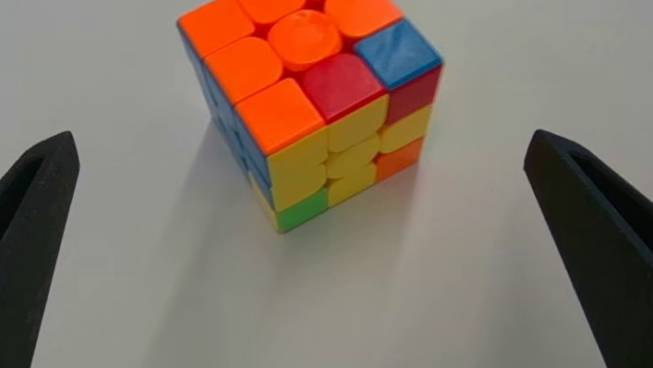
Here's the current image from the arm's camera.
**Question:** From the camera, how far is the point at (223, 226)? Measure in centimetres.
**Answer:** approx. 20.8cm

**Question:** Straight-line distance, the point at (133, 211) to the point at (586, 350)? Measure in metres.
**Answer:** approx. 0.155m

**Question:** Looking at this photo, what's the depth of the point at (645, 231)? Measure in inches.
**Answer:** approx. 3.9in

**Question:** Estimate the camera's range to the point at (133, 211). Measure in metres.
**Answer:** approx. 0.212m

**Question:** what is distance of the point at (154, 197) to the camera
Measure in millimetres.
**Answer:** approx. 214mm

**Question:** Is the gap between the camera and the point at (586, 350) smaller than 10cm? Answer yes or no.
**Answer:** no

